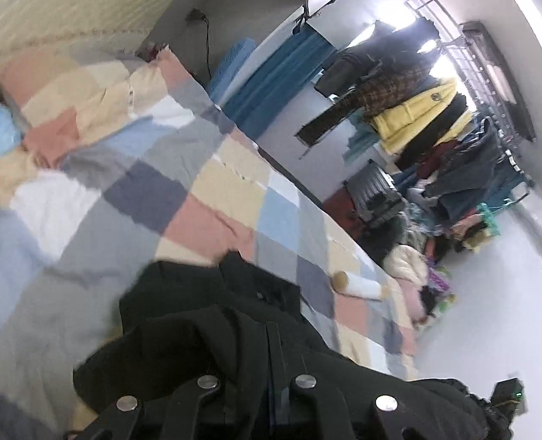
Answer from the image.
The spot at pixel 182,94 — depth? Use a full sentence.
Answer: The spot at pixel 182,94 appears at a camera distance of 90.6 centimetres.
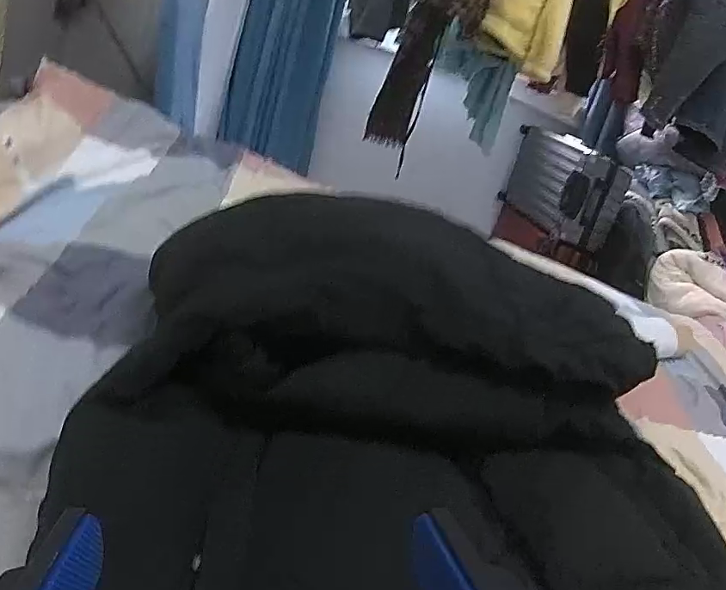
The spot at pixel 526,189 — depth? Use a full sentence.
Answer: The spot at pixel 526,189 appears at a camera distance of 239.1 centimetres.
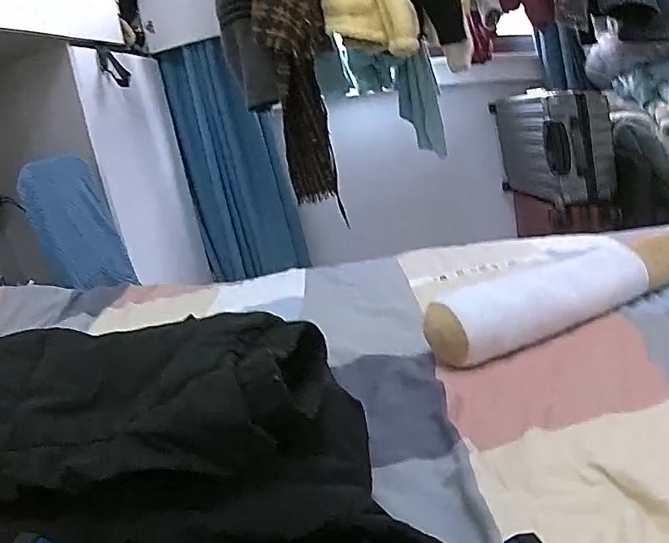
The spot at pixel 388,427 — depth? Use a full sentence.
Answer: The spot at pixel 388,427 appears at a camera distance of 43.4 centimetres.
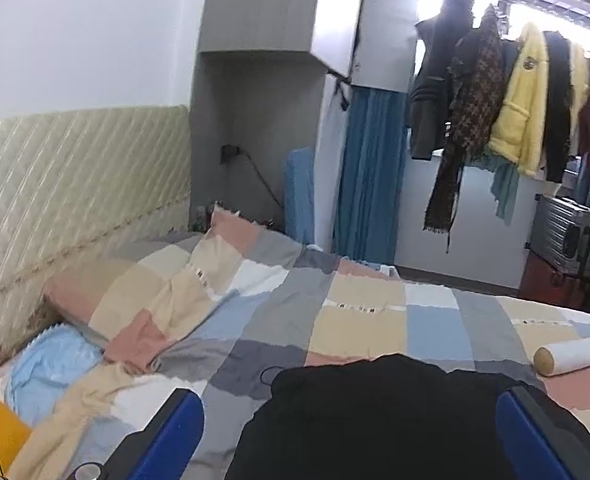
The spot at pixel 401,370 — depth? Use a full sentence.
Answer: The spot at pixel 401,370 appears at a camera distance of 54.5 centimetres.
